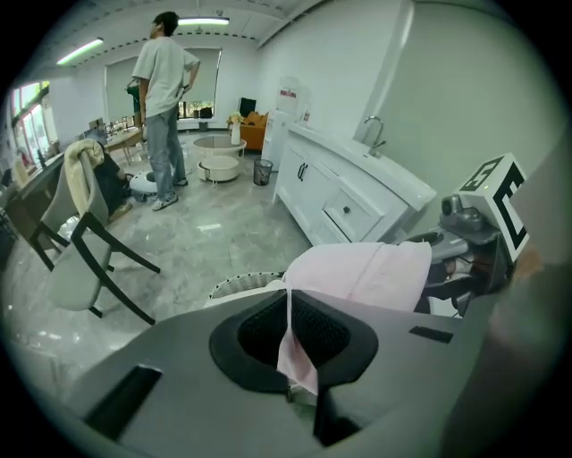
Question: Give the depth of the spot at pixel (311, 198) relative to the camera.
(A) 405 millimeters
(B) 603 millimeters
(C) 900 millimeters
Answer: C

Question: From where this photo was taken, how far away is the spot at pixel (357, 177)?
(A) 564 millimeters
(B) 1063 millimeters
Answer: A

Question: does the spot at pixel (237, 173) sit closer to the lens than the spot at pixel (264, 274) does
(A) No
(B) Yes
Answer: A

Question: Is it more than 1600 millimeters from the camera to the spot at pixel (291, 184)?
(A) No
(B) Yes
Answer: A

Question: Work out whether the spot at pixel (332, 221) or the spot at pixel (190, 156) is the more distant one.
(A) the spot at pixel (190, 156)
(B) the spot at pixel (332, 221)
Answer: A

